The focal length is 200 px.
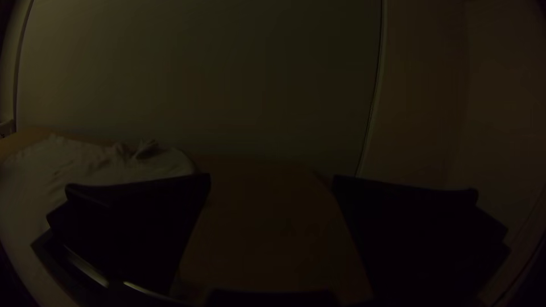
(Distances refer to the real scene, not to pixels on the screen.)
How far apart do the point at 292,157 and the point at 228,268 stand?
1.542ft

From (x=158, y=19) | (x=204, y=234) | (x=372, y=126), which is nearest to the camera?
(x=204, y=234)

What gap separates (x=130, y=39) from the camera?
43.7 cm

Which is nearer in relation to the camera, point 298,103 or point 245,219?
point 245,219

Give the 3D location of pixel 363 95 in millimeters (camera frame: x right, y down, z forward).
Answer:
(334, -124, 650)

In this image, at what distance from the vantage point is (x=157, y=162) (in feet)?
1.372

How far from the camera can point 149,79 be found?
48.5 cm

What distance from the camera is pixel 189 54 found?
0.497m

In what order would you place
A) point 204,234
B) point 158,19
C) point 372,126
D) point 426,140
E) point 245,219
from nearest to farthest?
point 204,234, point 245,219, point 158,19, point 426,140, point 372,126

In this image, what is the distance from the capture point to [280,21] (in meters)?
0.531

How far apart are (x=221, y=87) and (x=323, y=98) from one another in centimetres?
32.3

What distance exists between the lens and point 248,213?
0.309m

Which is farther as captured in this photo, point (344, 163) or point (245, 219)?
point (344, 163)

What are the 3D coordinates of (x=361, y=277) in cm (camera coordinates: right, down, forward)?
(11.7, 19.4, 18.2)

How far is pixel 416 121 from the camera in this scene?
0.578m

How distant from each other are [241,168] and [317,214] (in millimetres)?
232

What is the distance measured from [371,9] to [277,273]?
84.2cm

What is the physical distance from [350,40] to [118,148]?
0.815 m

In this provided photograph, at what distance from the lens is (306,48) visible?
1.864ft

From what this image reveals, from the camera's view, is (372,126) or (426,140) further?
(372,126)

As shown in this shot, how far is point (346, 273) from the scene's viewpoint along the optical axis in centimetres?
19.1

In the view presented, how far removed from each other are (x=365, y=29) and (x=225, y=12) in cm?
49.7

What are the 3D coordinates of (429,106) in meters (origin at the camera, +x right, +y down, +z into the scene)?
(0.573, -0.086, 0.536)
